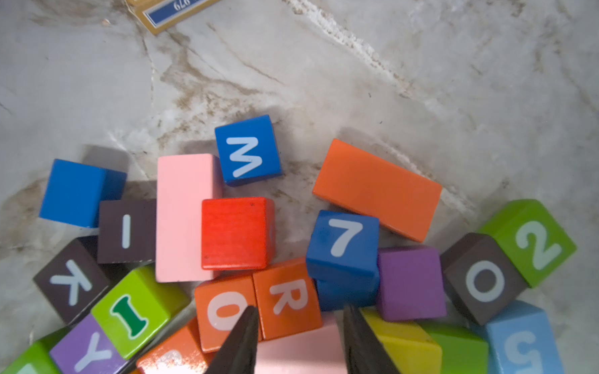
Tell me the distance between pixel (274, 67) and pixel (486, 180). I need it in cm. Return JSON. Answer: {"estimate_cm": 13.7}
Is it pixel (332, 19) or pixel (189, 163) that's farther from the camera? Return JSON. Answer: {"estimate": "pixel (332, 19)"}
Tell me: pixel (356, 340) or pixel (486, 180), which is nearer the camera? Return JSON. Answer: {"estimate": "pixel (356, 340)"}
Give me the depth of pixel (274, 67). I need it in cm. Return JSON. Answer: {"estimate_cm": 13.7}
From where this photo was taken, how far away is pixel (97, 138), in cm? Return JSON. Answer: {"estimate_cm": 13.6}
